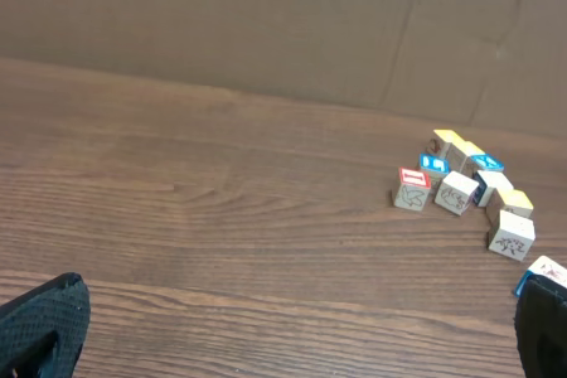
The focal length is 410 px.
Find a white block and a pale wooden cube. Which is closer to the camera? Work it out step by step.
White block: at (512, 231), depth ≈ 36.6 cm
Pale wooden cube: at (509, 199), depth ≈ 40.8 cm
Compare the depths: 36.6 < 40.8
Answer: white block
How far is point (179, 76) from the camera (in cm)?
61.6
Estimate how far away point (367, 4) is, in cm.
55.9
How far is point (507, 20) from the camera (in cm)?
56.9
